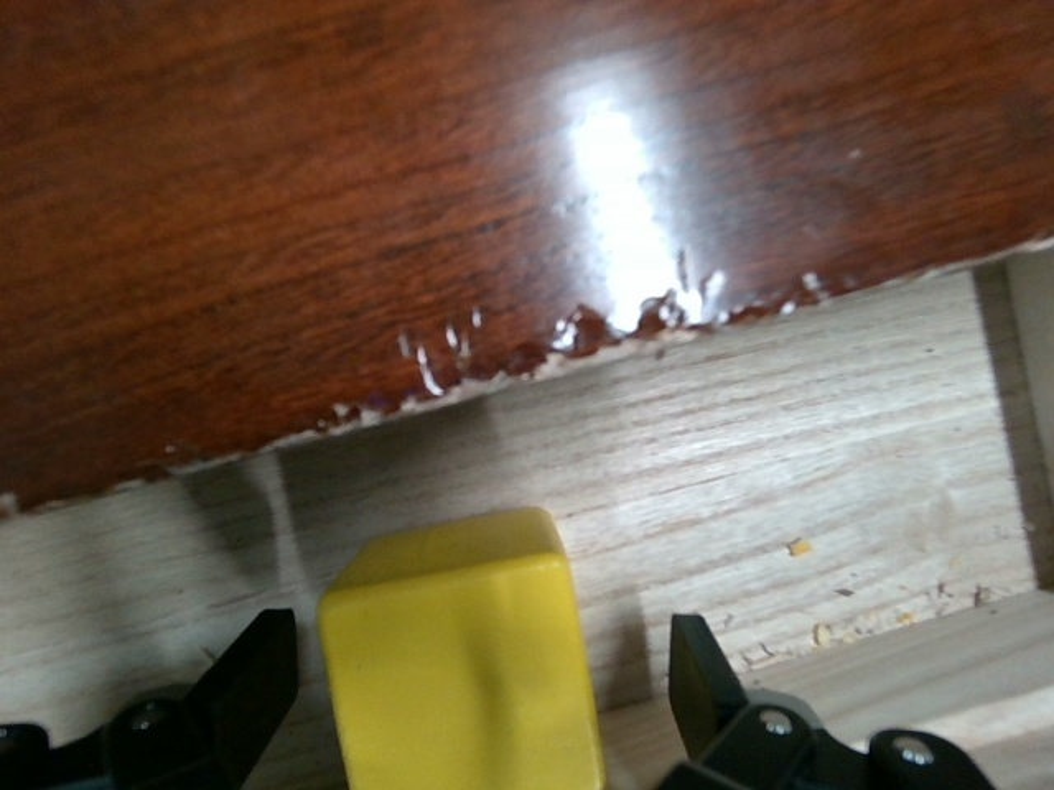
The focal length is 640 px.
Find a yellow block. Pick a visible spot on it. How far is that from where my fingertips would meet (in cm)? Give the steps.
Where the fingertips would meet: at (489, 629), depth ≈ 16.4 cm
Yellow block: at (455, 650), depth ≈ 12.1 cm
Ahead = object depth - fingertip depth = 12.1 - 16.4 = -4.3 cm
Right of the fingertips ≈ -0.4 cm
Down from the fingertips ≈ -1.2 cm
Total distance = sqrt(ahead^2 + right^2 + down^2) = sqrt((-4.3)^2 + (-0.4)^2 + (-1.2)^2) = 4.5 cm
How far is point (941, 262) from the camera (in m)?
0.085
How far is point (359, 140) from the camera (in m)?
0.081
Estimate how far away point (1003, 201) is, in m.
0.086
